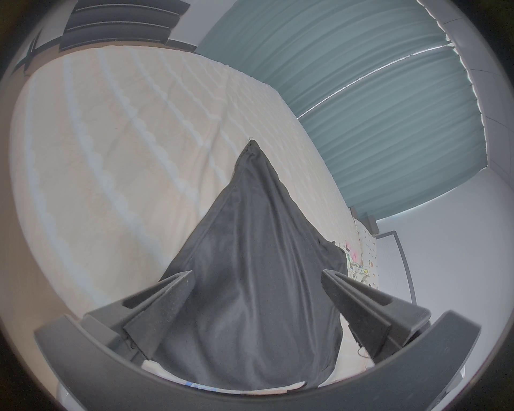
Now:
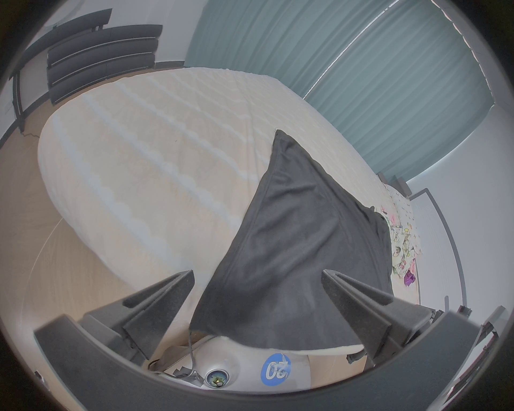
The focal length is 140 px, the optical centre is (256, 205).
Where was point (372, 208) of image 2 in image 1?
[333, 243]
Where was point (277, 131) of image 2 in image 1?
[250, 142]
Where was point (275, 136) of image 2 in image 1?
[245, 147]
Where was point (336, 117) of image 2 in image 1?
[323, 144]
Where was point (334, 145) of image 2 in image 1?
[312, 171]
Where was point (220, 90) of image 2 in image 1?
[204, 82]
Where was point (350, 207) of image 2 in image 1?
[309, 242]
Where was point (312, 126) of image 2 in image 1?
[295, 146]
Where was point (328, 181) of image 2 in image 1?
[291, 209]
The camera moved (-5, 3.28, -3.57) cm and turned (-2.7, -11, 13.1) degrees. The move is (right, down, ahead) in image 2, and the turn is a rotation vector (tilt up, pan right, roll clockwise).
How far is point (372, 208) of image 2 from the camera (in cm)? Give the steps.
Same point in image 1: (333, 243)
Lens distortion: too large to triangulate
Estimated depth ≈ 44.0 cm
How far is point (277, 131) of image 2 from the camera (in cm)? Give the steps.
Same point in image 1: (250, 142)
Lens distortion: too large to triangulate
Estimated depth ≈ 33.4 cm
